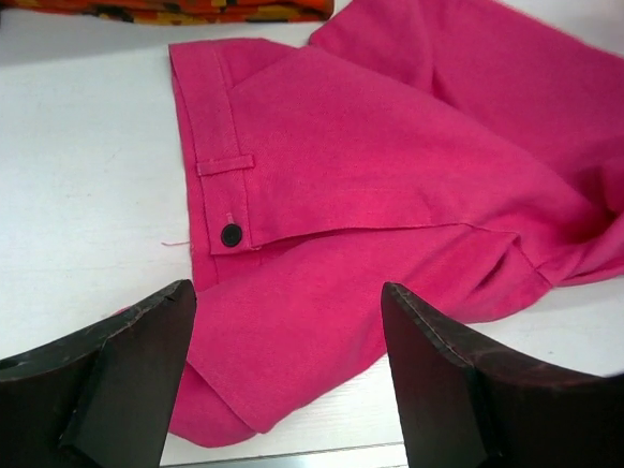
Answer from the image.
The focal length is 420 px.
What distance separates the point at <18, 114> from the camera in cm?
The camera is 37.3 cm from the point at <18, 114>.

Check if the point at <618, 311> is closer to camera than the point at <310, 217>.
no

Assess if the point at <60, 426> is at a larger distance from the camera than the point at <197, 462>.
no

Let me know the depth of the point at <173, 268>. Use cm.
Depth: 37.4 cm.

